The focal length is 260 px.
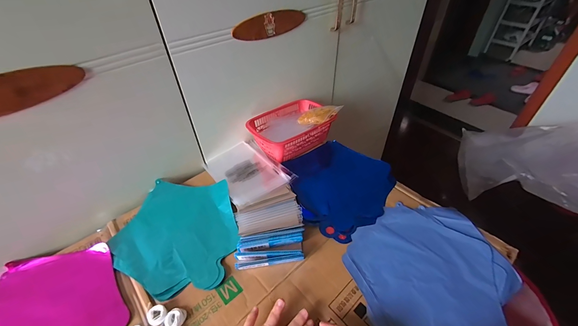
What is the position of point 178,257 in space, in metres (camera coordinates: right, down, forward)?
(-0.197, 0.168, 0.460)

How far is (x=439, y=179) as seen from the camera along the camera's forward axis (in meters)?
2.025

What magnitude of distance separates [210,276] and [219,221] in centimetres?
11.1

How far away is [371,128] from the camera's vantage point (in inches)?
61.69

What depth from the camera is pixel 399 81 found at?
4.103ft

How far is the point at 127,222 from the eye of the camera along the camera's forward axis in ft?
1.743

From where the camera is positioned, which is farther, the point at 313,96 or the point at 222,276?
the point at 313,96

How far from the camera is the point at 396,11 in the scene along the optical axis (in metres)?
1.065

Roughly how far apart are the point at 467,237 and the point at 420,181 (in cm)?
189.4

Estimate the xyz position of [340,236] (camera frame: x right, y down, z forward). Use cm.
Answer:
(9.7, 13.8, 48.4)

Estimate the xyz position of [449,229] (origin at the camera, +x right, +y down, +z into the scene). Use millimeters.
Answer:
(313, 129, 499)

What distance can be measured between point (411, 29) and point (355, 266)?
103.9 cm

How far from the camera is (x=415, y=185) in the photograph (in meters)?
2.256

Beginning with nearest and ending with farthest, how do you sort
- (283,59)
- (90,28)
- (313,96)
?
(90,28) → (283,59) → (313,96)

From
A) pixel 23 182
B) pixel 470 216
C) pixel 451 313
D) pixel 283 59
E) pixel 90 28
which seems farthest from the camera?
pixel 470 216

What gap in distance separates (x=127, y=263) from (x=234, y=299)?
20.5 cm

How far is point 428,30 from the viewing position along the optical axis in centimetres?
238.7

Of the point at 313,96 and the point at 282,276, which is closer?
the point at 282,276

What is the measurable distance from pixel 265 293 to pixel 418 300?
9.57 inches

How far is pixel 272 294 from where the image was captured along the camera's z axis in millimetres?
411

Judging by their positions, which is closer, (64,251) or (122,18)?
(64,251)

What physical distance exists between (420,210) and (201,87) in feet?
2.072

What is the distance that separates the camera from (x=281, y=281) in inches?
16.85
